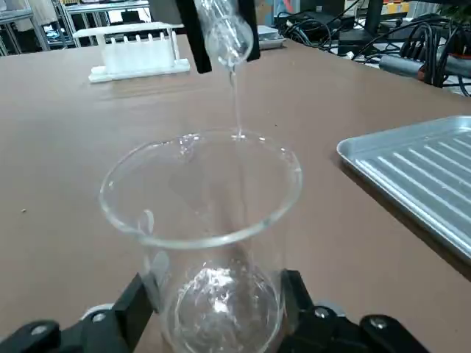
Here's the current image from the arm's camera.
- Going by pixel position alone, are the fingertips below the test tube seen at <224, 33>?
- yes
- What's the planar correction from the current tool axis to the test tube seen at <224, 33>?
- 0.2 cm right, 13.4 cm up
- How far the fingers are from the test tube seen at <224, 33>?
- 13.6 cm
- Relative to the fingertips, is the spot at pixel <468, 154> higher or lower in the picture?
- higher
